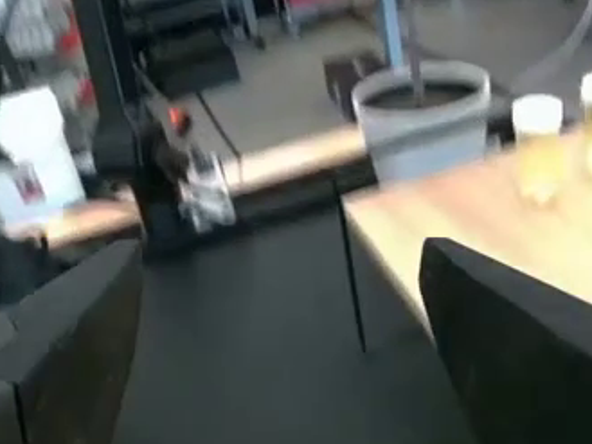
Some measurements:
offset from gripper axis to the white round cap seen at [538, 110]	right 17.6 centimeters / down 3.6 centimeters
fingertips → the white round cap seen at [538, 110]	29.7 centimeters
